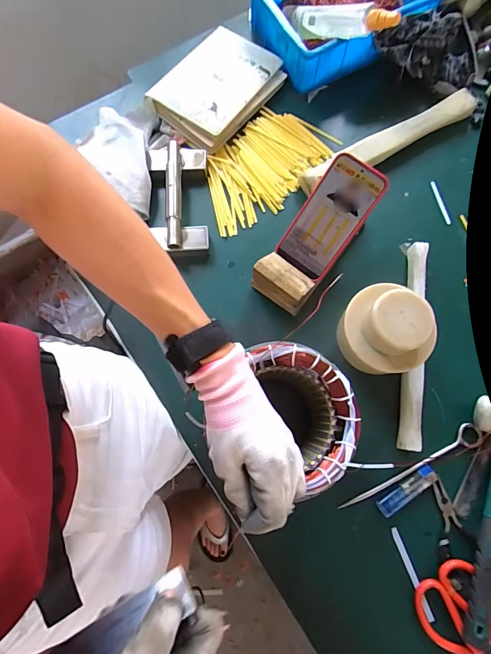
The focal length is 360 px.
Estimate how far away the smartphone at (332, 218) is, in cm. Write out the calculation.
Edge pixels: (366, 164), (296, 269)
Actual size parallel to the image plane ≈ 17.5 cm
Size in the image = √((366 − 296)² + (269 − 164)²) = 126 px
Depth = focal length × actual size ÷ size in the image = 360 × 17.5 ÷ 126 = 50.0 cm
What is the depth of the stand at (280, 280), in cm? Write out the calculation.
Edge pixels: (255, 263), (306, 302)
Actual size parallel to the image plane ≈ 9.1 cm
Size in the image = √((306 − 255)² + (302 − 263)²) = 64 px
Depth = focal length × actual size ÷ size in the image = 360 × 9.1 ÷ 64 = 51.2 cm
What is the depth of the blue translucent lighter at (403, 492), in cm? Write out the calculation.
Edge pixels: (380, 512), (433, 470)
Actual size parallel to the image plane ≈ 8.9 cm
Size in the image = √((433 − 380)² + (512 − 470)²) = 68 px
Depth = focal length × actual size ÷ size in the image = 360 × 8.9 ÷ 68 = 47.1 cm
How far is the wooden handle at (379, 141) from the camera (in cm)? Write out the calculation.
Edge pixels: (300, 187), (475, 98)
Actual size parallel to the image plane ≈ 32.3 cm
Size in the image = √((475 − 300)² + (187 − 98)²) = 196 px
Depth = focal length × actual size ÷ size in the image = 360 × 32.3 ÷ 196 = 59.3 cm
